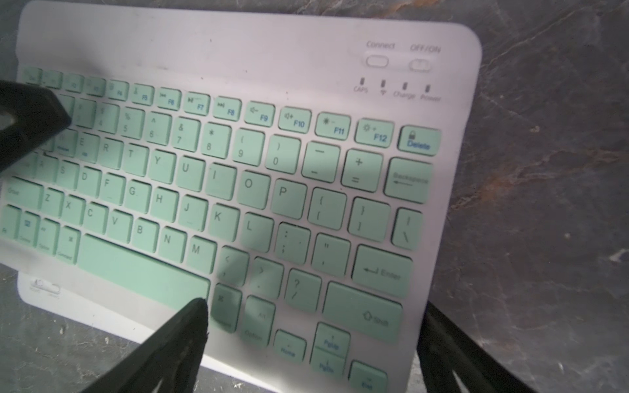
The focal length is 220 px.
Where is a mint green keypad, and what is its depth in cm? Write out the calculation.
Position in the image: (250, 140)
Edge pixels: (233, 144), (262, 149)
Size in the image = √((262 − 233)² + (149 − 144)²) = 29 px
Physical size ≈ 1.4 cm
Distance = focal length × physical size ÷ size in the image = 220 × 1.4 ÷ 29 = 10.6 cm
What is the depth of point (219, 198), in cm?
10.5
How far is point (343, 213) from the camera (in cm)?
9.3
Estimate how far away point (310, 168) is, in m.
0.10
